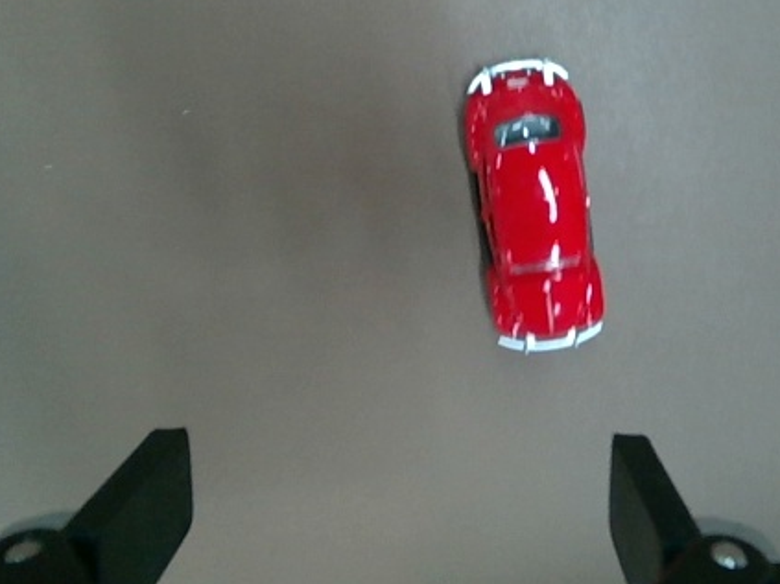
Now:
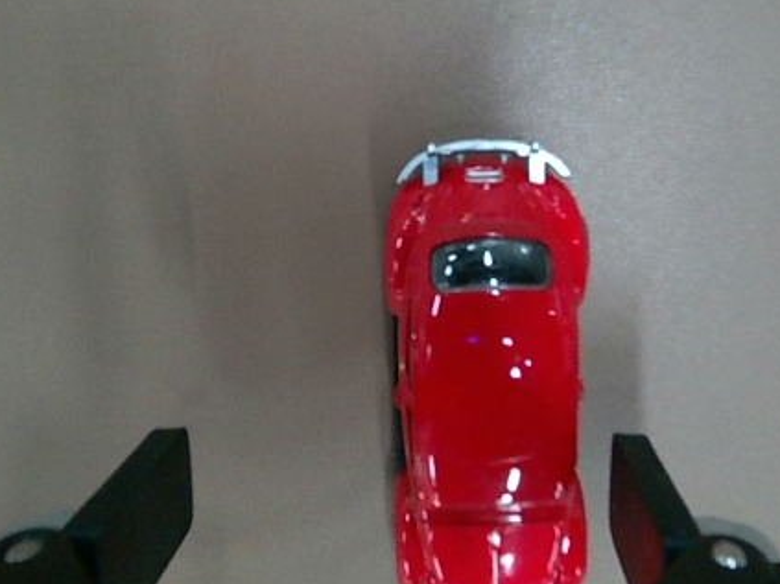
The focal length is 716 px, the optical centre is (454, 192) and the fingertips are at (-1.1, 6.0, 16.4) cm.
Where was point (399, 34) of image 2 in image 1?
[456, 3]
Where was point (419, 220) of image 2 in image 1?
[482, 113]
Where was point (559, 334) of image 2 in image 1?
[571, 168]
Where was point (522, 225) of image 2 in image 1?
[542, 109]
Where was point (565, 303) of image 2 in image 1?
[572, 150]
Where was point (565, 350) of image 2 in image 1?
[575, 177]
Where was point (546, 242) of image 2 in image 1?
[557, 117]
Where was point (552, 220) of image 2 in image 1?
[560, 104]
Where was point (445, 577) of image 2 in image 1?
[522, 316]
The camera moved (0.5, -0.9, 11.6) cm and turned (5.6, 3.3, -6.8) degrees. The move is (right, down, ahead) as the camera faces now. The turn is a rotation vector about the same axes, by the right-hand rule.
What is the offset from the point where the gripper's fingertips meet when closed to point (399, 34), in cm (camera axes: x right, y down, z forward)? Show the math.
Match in image 1: (456, 3)
Lens distortion: small
Without the rotation = (456, 3) rotated by (-5.6, -3.3, 6.8) degrees = (433, 75)
Parallax in y = 75 - 34 = 41 px
Pixels from centre = 75 - 192 = -117 px
Depth = (focal length * move down - pixels from centre * move ahead) / parallax = (716 * (-0.9) - (-117) * 11.6) / 41 = (-644.4 - (-1357.2)) / 41 = 712.8 / 41 = 17.4 cm
Right of the camera = (x - centre x) * depth / focal length = (399 - 454) * 17.4 / 716 = -1.3 cm
Down from the camera = (y - centre y) * depth / focal length = (34 - 192) * 17.4 / 716 = -3.8 cm
Offset = (right, down, depth) - fingertips = (-1.3, -3.8, 17.4) - (-1.1, 6.0, 16.4) = (-0.2, -9.8, 1.0) cm
Would closing now pinch that exact spot? no
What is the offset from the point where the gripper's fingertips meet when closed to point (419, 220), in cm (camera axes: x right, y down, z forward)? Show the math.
Match in image 1: (482, 113)
Lens distortion: small
Without the rotation = (482, 113) rotated by (-5.6, -3.3, 6.8) degrees = (446, 185)
Parallax in y = 185 - 220 = -35 px
Pixels from centre = 185 - 192 = -7 px
Depth = (focal length * move down - pixels from centre * move ahead) / parallax = (716 * (-0.9) - (-7) * 11.6) / (-35) = (-644.4 - (-81.2)) / (-35) = -563.2 / (-35) = 16.1 cm
Right of the camera = (x - centre x) * depth / focal length = (419 - 454) * 16.1 / 716 = -0.8 cm
Down from the camera = (y - centre y) * depth / focal length = (220 - 192) * 16.1 / 716 = 0.6 cm
Offset = (right, down, depth) - fingertips = (-0.8, 0.6, 16.1) - (-1.1, 6.0, 16.4) = (0.3, -5.4, -0.3) cm
Would closing now pinch that exact spot? no
